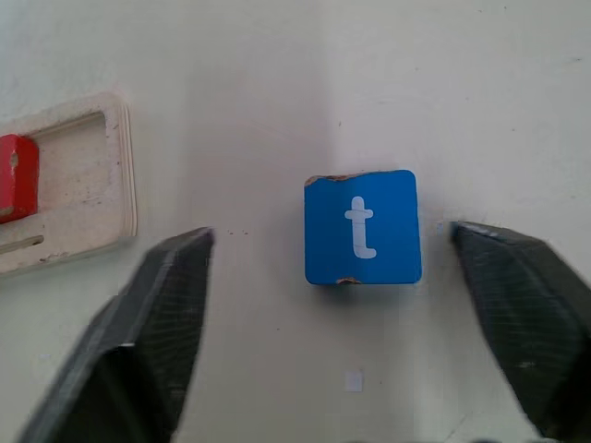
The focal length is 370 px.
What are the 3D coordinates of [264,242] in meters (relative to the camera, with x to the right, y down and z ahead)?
(-0.008, 0.007, 0.116)

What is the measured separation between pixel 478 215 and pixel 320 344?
2.34 inches

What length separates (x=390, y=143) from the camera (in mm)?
116

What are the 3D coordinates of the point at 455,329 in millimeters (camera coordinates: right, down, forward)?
(45, 30, 100)

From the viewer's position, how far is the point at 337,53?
12.7 centimetres

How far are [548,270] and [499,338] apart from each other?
0.021m

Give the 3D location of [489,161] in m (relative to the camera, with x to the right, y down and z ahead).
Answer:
(0.060, -0.018, 0.108)

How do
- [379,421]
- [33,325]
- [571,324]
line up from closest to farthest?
[571,324] < [379,421] < [33,325]

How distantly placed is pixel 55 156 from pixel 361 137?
11.4cm

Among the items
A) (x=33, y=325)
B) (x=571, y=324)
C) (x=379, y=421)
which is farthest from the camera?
(x=33, y=325)

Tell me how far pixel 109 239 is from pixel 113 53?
78 millimetres

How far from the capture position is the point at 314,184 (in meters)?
0.106

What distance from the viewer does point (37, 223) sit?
0.433 feet

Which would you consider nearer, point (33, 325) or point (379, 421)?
point (379, 421)

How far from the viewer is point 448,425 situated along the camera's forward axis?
0.096 m

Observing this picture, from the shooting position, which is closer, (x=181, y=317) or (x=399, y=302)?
(x=181, y=317)

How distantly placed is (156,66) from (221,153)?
4.8 cm

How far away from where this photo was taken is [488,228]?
3.48 inches

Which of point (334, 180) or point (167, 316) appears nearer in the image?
point (167, 316)

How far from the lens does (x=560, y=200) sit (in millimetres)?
103

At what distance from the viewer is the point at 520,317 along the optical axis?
2.84 inches

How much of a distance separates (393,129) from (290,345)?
2.93 inches

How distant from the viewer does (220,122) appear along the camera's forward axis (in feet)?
0.429
